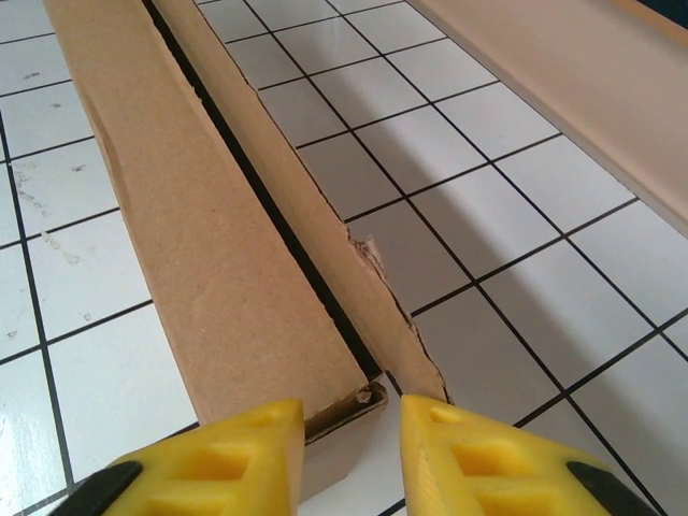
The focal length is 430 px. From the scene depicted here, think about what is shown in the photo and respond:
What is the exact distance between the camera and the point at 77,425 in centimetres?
26.2

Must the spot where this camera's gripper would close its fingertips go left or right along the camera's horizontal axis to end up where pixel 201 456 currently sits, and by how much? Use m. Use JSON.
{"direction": "left", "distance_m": 0.026}

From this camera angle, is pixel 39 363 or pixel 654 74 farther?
pixel 654 74

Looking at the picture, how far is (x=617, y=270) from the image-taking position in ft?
1.143

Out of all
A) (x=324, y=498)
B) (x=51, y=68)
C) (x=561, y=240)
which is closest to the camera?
(x=324, y=498)

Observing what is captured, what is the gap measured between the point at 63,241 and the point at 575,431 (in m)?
0.401

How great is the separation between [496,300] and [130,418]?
269 millimetres

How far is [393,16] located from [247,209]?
50.8 cm

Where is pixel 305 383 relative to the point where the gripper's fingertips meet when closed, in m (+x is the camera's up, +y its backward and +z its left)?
(0.000, -0.027, 0.013)

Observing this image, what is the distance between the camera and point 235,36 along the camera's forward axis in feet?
1.669

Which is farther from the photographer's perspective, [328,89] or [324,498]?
[328,89]

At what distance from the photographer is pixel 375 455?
263mm

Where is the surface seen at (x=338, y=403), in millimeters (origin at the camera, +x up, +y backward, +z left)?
(-39, -118, 2)

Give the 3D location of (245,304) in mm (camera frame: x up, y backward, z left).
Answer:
(-13, -135, 31)

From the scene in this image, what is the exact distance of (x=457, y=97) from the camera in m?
0.464

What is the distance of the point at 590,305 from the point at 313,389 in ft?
0.953

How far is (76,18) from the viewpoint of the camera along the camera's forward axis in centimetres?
21.9

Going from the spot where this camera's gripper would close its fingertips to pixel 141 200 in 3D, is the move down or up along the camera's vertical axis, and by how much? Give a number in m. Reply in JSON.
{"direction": "up", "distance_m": 0.057}

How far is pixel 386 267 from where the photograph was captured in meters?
0.339

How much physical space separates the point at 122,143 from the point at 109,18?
0.098 meters

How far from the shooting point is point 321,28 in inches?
20.76

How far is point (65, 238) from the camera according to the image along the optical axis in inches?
13.27

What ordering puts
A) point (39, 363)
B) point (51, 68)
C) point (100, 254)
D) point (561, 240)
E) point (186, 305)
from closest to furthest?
point (186, 305)
point (39, 363)
point (100, 254)
point (561, 240)
point (51, 68)

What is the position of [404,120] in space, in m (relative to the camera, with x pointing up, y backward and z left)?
(0.146, -0.438, -0.063)

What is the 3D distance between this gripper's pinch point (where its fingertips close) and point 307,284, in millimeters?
54

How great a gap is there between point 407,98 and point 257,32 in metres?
0.211

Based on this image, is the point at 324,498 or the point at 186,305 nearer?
the point at 186,305
